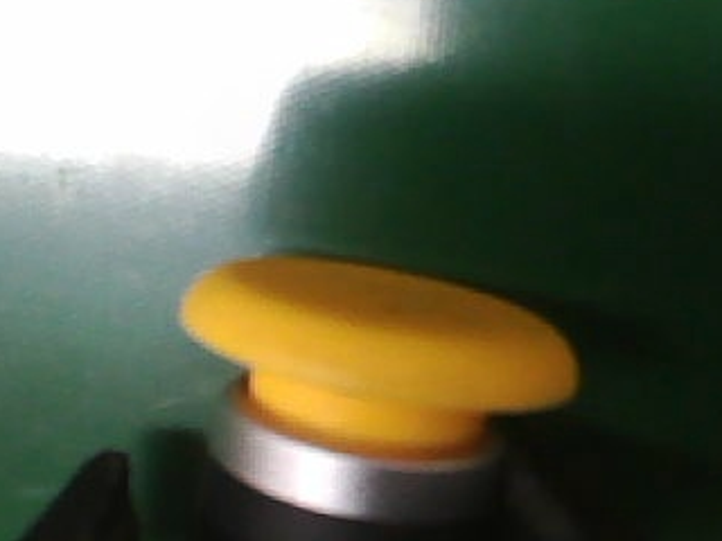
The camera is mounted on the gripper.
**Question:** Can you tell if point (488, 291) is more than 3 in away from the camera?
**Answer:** yep

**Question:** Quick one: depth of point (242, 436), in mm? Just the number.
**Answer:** 98

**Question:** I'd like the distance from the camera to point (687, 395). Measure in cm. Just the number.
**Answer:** 12.2

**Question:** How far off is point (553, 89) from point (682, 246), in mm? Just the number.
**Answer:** 22

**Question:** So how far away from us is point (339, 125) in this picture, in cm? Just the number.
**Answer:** 12.1

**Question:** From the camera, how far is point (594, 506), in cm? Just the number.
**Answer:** 9.9

